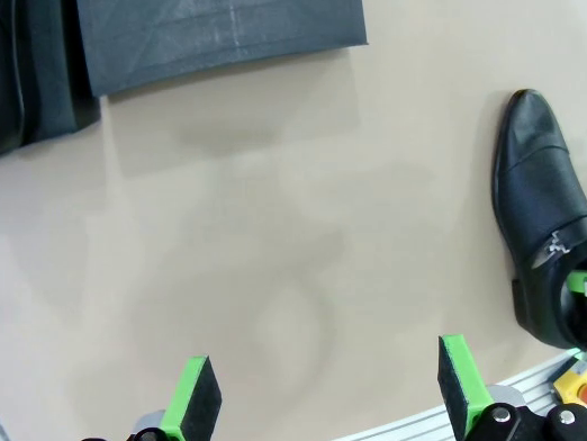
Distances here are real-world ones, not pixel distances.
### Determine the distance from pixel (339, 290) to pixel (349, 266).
Pixel (349, 266) lies at a distance from pixel (339, 290) of about 26 millimetres.

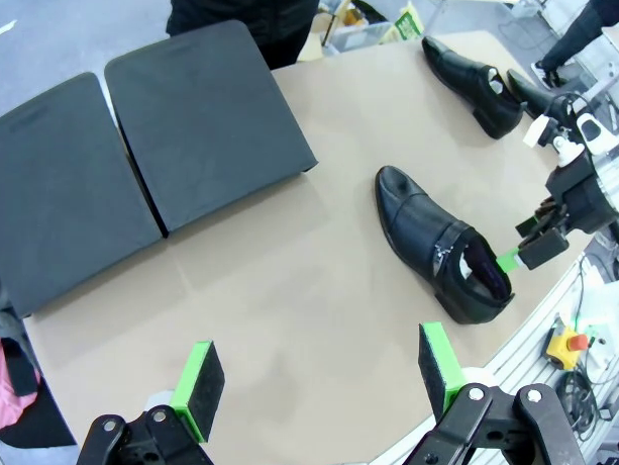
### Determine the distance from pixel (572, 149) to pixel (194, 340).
Pixel (194, 340) lies at a distance from pixel (572, 149) of about 501 millimetres.

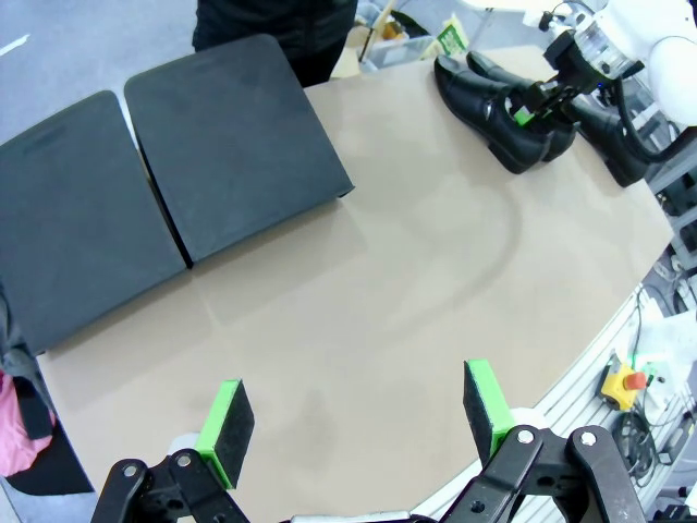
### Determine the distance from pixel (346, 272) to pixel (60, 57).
Pixel (60, 57) lies at a distance from pixel (346, 272) of about 2247 millimetres.

